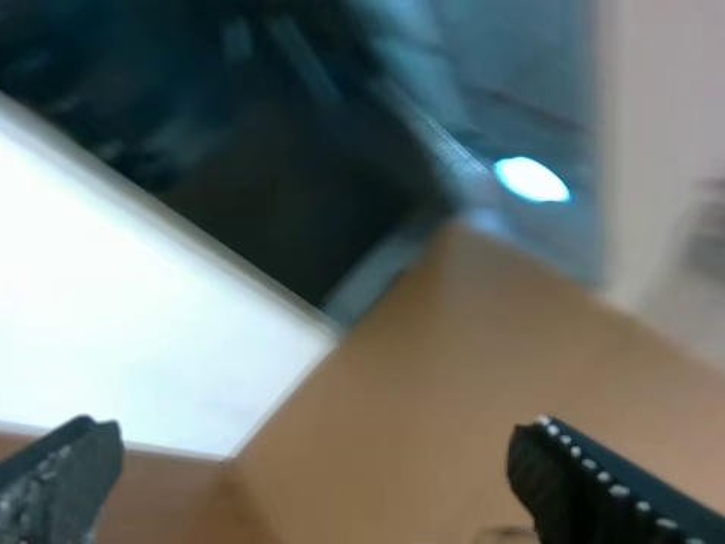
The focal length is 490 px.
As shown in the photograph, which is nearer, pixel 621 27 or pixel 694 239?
pixel 621 27

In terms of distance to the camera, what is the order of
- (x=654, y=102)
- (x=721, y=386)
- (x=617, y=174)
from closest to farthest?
(x=721, y=386), (x=654, y=102), (x=617, y=174)

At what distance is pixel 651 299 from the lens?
3278mm

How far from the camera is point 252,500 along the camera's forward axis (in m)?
1.015

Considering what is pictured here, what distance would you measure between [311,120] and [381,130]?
177 mm

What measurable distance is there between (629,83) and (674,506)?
154.1cm

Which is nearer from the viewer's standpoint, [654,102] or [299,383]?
[299,383]

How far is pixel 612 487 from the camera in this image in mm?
74

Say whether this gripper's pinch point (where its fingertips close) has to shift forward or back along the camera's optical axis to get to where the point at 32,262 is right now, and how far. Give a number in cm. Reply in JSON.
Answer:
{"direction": "forward", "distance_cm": 46.6}

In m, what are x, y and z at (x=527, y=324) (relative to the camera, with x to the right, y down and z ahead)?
(0.316, 0.100, 0.976)

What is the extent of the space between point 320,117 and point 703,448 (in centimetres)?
89.2

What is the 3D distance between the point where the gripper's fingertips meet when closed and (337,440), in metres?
0.977

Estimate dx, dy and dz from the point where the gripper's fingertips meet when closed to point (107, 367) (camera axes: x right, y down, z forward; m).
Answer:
(-0.383, 0.114, 0.627)

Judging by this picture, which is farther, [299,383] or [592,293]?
[299,383]

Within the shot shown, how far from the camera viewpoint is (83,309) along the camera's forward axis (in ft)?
2.104

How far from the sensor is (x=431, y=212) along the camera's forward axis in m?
1.195

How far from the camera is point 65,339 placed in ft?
2.125

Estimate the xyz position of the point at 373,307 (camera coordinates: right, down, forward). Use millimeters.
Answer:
(23, 81, 1125)

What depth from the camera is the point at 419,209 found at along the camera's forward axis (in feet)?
3.914

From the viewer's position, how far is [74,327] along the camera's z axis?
0.647 meters

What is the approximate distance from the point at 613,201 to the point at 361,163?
108.8 centimetres

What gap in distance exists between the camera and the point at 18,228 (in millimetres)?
532

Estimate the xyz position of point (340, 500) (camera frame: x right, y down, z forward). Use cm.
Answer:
(-4.4, 45.1, 96.2)

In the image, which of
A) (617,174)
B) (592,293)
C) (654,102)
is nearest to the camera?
(592,293)

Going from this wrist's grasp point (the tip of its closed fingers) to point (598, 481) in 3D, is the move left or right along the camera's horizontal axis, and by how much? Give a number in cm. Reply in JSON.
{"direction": "right", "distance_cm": 4.5}

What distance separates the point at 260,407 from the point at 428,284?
0.456 m

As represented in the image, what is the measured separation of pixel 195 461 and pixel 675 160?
6.393ft
